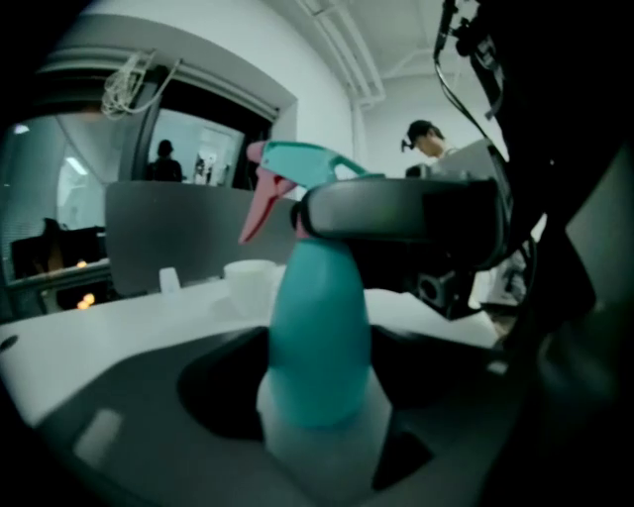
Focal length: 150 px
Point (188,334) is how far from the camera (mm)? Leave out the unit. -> 149
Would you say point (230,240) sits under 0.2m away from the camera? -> no
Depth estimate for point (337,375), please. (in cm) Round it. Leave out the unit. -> 6
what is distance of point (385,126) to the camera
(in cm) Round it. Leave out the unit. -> 156
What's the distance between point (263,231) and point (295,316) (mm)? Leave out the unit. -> 430
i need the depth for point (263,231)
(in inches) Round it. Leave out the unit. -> 18
